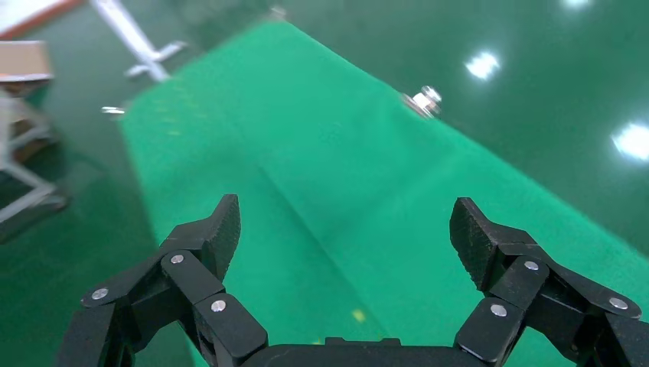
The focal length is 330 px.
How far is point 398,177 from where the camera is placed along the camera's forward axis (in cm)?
63.7

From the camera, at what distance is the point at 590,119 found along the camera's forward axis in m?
0.632

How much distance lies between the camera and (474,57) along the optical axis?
32.52 inches

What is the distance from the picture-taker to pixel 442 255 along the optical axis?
0.529 m

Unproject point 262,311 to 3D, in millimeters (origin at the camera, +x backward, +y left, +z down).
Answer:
(-571, 111, 214)

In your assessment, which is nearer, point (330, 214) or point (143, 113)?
point (330, 214)

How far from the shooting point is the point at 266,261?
626 mm

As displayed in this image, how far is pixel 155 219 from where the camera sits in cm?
78.8

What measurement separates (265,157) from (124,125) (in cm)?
59.4

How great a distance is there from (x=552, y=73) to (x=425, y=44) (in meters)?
0.330

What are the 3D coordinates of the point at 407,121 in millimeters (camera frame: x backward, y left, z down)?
(-708, -171, -140)

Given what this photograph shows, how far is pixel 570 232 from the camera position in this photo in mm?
490

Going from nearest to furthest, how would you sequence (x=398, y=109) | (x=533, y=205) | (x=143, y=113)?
1. (x=533, y=205)
2. (x=398, y=109)
3. (x=143, y=113)

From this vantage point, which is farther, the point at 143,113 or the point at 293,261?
the point at 143,113

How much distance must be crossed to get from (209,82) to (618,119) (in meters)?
1.027

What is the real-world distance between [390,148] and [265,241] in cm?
31.1

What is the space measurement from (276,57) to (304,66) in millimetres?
121

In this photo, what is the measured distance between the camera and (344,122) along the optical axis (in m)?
0.761

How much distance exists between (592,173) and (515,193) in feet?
0.510

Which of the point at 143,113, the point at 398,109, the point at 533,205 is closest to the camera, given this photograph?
the point at 533,205

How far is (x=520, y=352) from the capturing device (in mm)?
422

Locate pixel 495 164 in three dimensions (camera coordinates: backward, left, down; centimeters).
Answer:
(-59.0, -30.0, -4.1)
